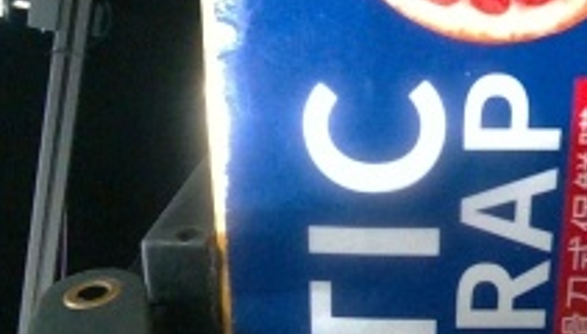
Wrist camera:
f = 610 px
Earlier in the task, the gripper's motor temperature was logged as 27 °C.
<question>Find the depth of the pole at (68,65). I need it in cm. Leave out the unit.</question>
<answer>84.0</answer>
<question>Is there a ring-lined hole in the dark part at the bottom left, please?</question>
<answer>Yes, there is a hole with a brassy ring around it in that part.</answer>
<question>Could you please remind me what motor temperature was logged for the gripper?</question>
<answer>The logged motor temperature was 27 °C.</answer>
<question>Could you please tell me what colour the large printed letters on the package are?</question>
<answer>The large printed letters are white.</answer>
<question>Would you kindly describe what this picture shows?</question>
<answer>It shows a close-up of a brightly lit printed package beside a dark mechanical part, with a grey upright pole against a dark background.</answer>
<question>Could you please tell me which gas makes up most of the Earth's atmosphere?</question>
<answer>Nitrogen makes up most of the Earth's atmosphere.</answer>
